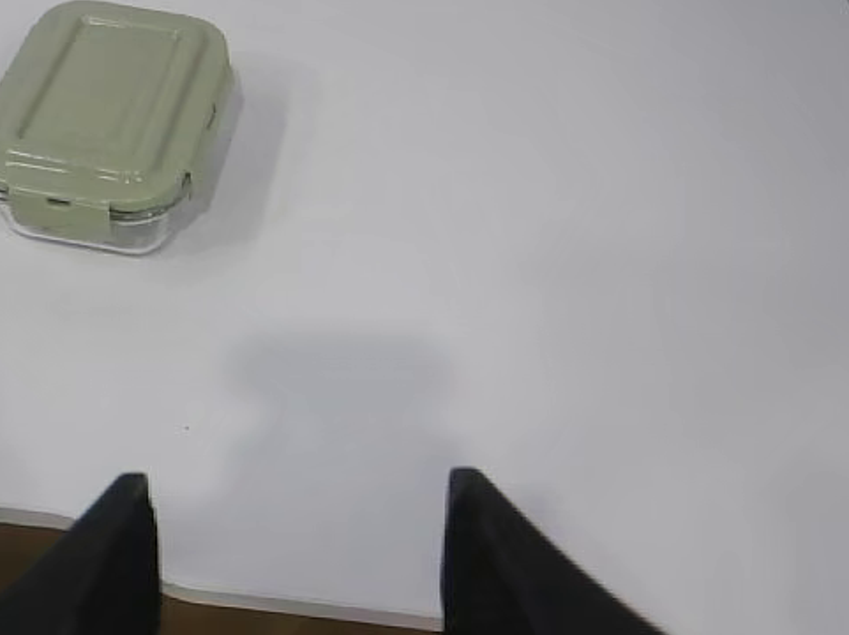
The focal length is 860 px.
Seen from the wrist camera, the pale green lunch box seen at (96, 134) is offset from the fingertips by nine centimetres left.
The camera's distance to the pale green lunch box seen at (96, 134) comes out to forty-one centimetres.
